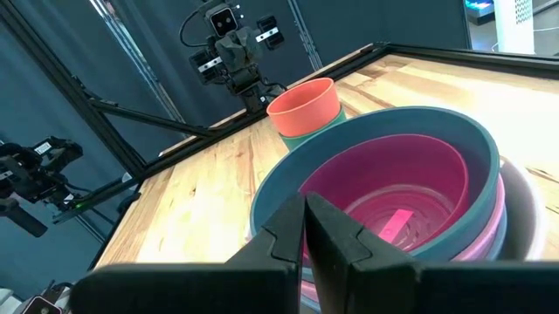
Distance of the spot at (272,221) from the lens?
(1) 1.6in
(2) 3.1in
2
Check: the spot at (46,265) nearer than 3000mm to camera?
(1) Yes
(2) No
1
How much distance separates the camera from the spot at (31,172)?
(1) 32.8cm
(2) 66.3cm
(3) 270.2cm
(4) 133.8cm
2
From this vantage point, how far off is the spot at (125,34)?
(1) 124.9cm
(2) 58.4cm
1
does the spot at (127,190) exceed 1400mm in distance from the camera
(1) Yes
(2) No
2
